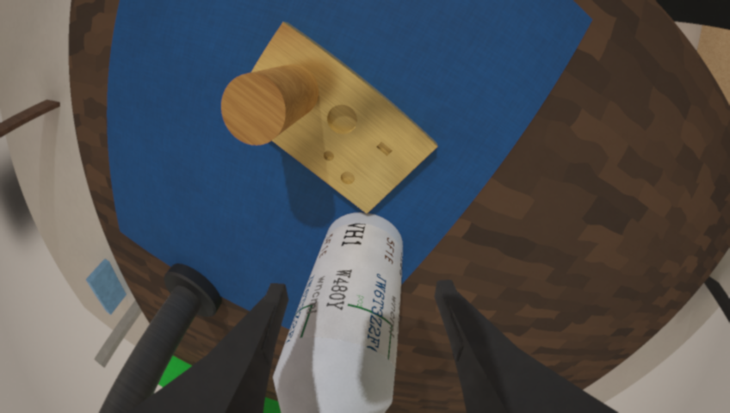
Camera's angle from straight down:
33 degrees
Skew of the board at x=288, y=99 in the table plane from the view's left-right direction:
39 degrees
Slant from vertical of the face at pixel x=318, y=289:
0 degrees
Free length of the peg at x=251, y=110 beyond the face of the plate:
2 inches
